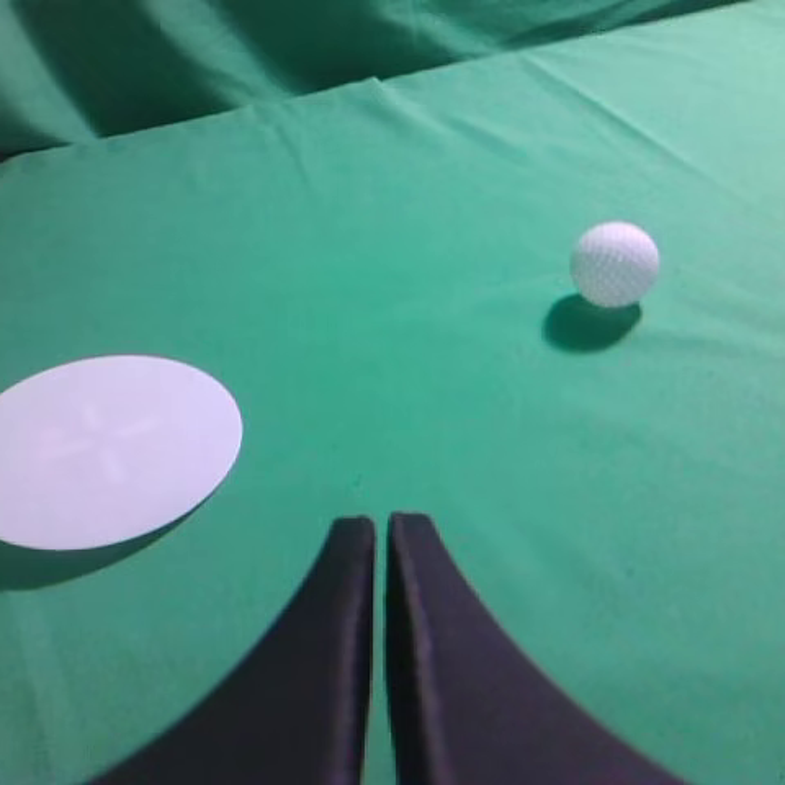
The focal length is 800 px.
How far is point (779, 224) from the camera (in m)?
0.429
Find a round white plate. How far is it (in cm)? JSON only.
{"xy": [102, 448], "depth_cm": 34.4}
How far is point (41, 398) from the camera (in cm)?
37.0
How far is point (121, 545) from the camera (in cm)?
30.7
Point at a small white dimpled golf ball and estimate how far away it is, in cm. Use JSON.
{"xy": [615, 265], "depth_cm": 36.3}
